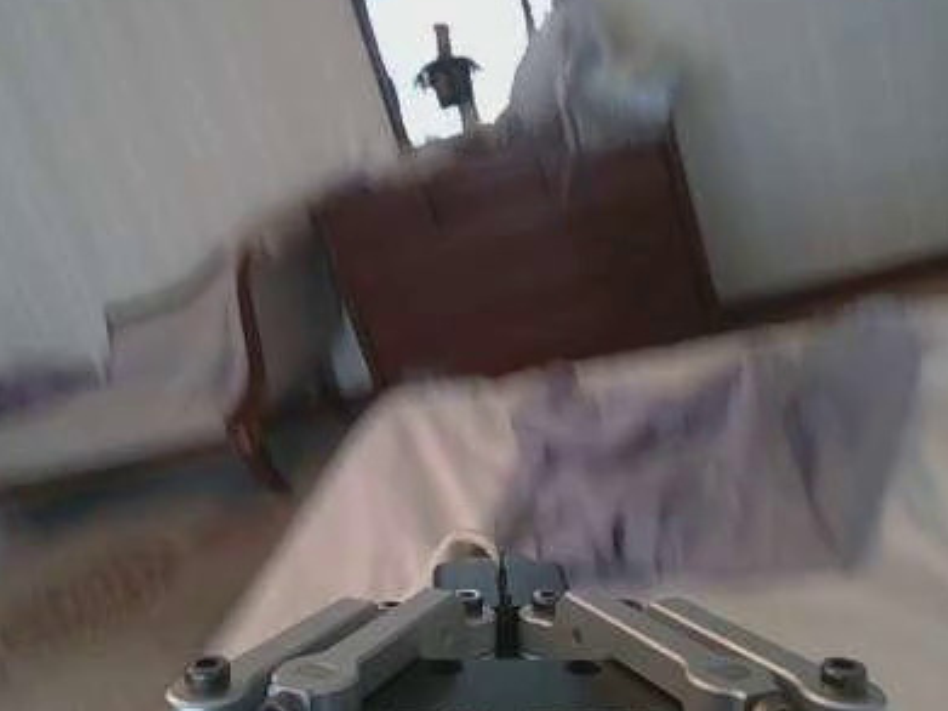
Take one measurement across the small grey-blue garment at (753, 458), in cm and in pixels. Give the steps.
True size ≈ 46.5 cm
Endpoints: (500, 516), (905, 425)
Size in the image = √((905 - 500)² + (516 - 425)²) = 415 px
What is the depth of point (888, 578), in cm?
82.4
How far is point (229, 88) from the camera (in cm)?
347.9
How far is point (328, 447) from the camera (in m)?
3.441
